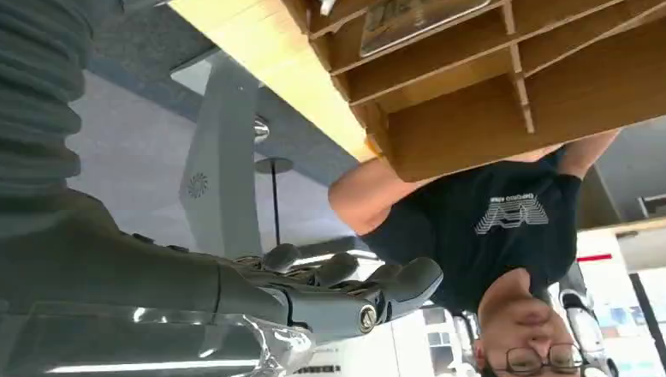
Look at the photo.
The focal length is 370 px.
Q: Is pixel (330,248) less than 1000 cm out from the lens? (yes/no)
A: yes
Q: Which object lies further away from the lens, pixel (459,79) or pixel (480,185)?
A: pixel (480,185)
Q: What's the camera's distance to pixel (621,4)?
A: 20 cm
